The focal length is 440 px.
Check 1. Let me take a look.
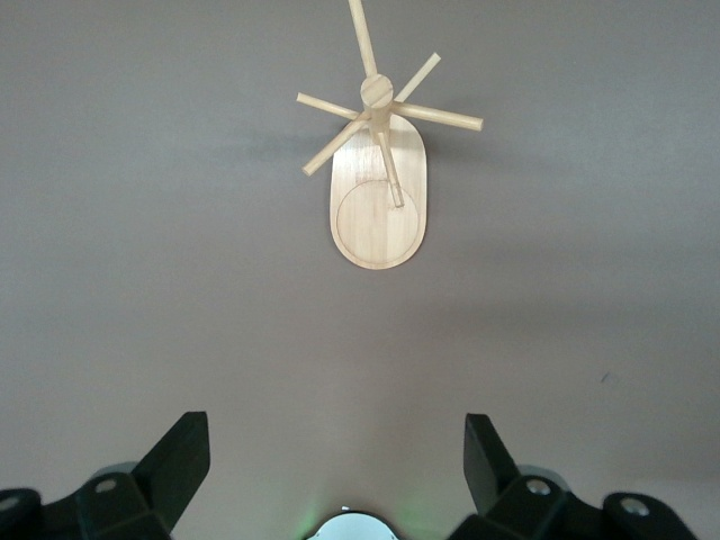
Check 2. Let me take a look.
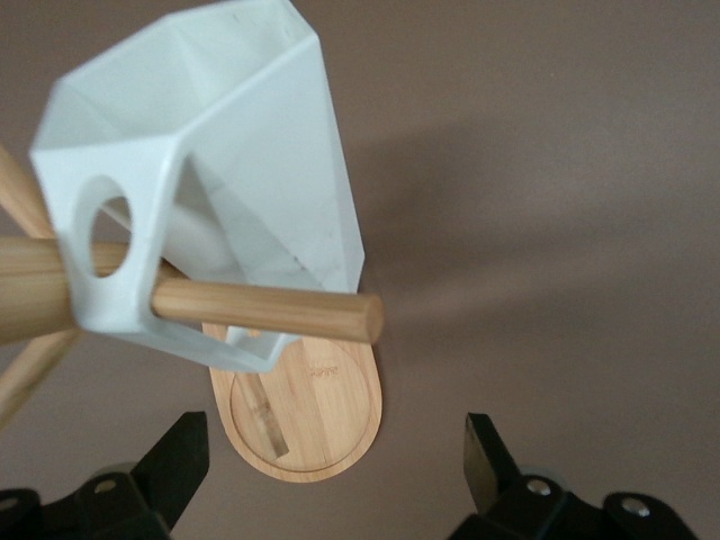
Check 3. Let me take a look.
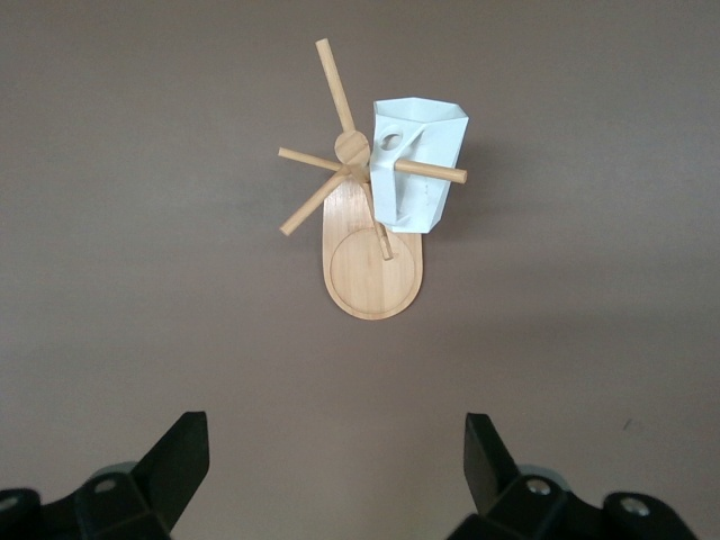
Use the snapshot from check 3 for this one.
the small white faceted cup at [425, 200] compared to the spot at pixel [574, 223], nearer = The small white faceted cup at [425, 200].
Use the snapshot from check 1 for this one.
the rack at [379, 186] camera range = 617 millimetres.
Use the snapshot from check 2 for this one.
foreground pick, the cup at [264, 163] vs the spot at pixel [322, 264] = The cup at [264, 163].
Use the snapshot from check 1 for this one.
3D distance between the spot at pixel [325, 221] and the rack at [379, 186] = 93 millimetres.
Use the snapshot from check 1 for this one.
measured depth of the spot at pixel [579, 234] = 626 millimetres.
